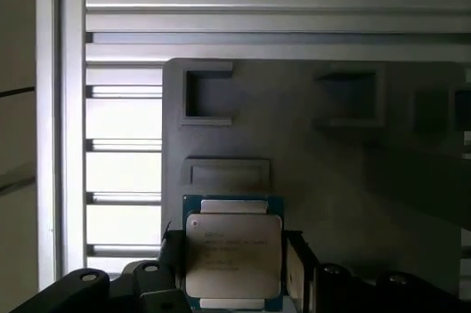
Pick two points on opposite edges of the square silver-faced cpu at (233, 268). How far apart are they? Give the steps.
Real size ≈ 3.7 cm
Edges: (233, 213), (233, 299)
Apparent size = 299 − 213 = 86 px
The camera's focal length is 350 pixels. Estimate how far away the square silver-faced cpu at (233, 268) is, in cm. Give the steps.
Depth = focal length × real size ÷ apparent size = 350 × 3.7 ÷ 86 = 15.1 cm
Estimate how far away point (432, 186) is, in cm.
17.2
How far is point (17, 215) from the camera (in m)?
1.093
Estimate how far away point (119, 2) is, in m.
0.255
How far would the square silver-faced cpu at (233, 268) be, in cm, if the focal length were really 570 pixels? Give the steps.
Depth = focal length × real size ÷ apparent size = 570 × 3.7 ÷ 86 = 24.5 cm
